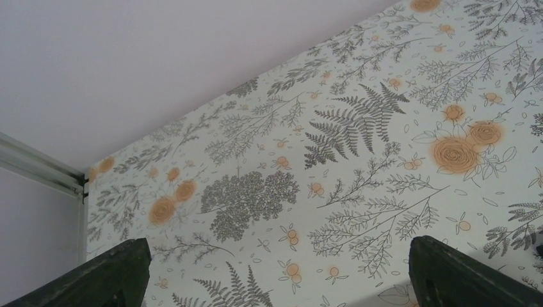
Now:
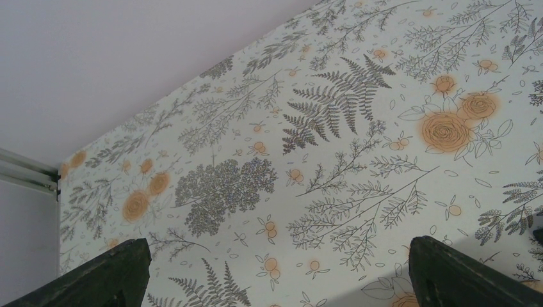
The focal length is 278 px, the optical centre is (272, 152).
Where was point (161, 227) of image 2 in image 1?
[187, 231]
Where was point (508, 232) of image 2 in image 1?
[513, 247]
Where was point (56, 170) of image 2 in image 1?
[83, 174]
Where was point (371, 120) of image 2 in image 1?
[387, 141]
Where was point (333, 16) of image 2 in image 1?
[352, 47]
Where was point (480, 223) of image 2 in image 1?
[488, 238]
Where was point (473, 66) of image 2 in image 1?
[480, 98]
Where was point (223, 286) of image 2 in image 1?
[247, 288]
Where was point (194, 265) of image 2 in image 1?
[218, 268]
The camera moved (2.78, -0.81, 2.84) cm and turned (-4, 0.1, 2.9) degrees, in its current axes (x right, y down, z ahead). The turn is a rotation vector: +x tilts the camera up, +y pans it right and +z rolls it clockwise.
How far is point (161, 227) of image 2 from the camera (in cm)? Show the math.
In image 1: (187, 231)
Lens distortion: small
Corrected for the turn = (187, 231) rotated by (4, -0.1, -2.9) degrees = (192, 215)
Parallax in x = 192 - 161 = 31 px
Pixels from centre = 192 - 272 = -80 px
Depth = (focal length * move right - pixels from centre * move ahead) / parallax = (278 * 2.78 - (-80) * 2.84) / 31 = (772.84 - (-227.2)) / 31 = 1000.04 / 31 = 32.3 cm
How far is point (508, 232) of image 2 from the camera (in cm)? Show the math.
In image 1: (513, 247)
Lens distortion: small
Corrected for the turn = (513, 247) rotated by (4, -0.1, -2.9) degrees = (511, 214)
Parallax in y = 214 - 232 = -18 px
Pixels from centre = 214 - 152 = 62 px
Depth = (focal length * move down - pixels from centre * move ahead) / parallax = (278 * (-0.81) - 62 * 2.84) / (-18) = (-225.18 - 176.08) / (-18) = -401.26 / (-18) = 22.3 cm
